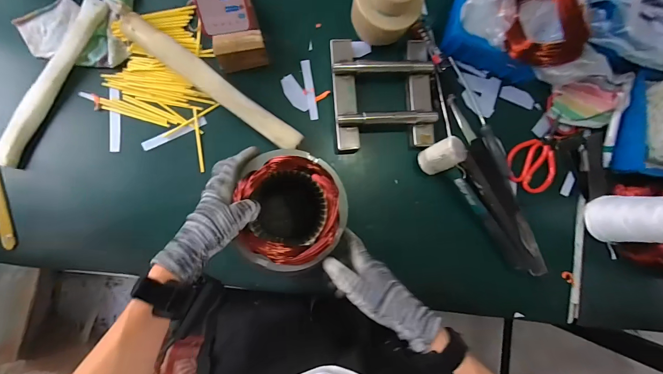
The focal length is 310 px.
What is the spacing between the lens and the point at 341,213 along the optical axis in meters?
0.417

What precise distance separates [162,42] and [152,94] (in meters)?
0.085

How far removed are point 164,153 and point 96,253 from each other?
0.244 meters

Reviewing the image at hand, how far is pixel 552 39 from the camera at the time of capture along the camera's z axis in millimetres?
537

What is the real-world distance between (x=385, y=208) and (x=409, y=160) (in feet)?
0.320

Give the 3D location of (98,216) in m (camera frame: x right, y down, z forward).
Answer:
(-0.434, 0.056, 0.578)

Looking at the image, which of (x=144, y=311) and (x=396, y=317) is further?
(x=396, y=317)

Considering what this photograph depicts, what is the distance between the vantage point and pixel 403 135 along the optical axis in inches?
22.03

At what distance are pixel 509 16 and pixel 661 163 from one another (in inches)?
14.46

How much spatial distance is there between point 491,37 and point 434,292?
0.451 metres

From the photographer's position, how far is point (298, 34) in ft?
1.866

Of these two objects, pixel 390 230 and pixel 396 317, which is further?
pixel 390 230

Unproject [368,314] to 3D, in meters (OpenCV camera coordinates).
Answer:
(0.043, 0.148, 0.360)

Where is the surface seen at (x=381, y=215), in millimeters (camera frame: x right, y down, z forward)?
(92, 53, 578)

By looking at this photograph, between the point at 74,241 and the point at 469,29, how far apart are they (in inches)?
29.82

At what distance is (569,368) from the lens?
1.386 metres

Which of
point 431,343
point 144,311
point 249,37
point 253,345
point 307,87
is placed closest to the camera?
point 144,311

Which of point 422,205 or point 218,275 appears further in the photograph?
point 422,205

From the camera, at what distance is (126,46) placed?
519 mm

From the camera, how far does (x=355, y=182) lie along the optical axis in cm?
57.1

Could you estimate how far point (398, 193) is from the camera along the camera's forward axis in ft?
1.886

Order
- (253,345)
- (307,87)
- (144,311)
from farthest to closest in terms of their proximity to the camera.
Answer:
(307,87) > (253,345) > (144,311)

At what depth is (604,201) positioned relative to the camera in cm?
56.0
